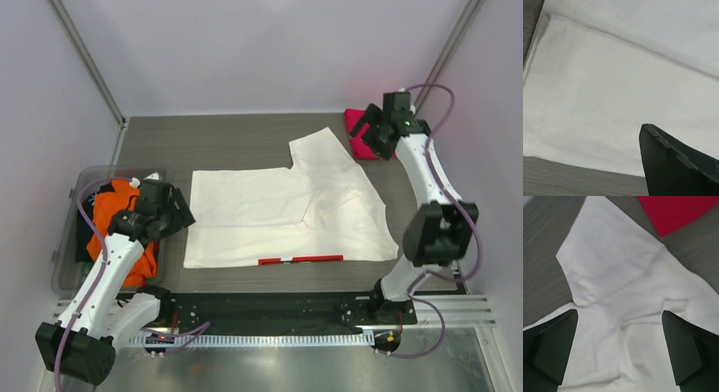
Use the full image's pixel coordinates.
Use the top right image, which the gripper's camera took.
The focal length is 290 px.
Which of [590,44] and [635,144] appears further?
[635,144]

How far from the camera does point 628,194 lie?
1.136ft

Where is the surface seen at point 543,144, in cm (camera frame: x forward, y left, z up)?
(28.4, 7.6, -4.5)

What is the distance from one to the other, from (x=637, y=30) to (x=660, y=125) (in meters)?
0.109

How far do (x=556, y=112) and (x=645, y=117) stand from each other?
0.317 ft

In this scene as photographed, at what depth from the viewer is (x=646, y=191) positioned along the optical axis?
0.356 meters

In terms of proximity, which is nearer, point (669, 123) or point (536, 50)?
point (536, 50)

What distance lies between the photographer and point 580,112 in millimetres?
289

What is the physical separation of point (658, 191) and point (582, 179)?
20.9 cm

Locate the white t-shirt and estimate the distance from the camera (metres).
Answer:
(654,98), 0.316 metres

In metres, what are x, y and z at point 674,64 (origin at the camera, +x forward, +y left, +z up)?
(0.312, -0.054, 0.034)

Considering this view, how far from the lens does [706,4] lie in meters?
0.302

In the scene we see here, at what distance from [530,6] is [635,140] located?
0.176 metres

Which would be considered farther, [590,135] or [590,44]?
[590,135]

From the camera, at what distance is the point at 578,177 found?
313 millimetres

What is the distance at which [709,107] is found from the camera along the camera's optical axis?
34.8 centimetres

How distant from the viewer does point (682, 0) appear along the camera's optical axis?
29.1 centimetres

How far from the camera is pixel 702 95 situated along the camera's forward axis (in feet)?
1.109
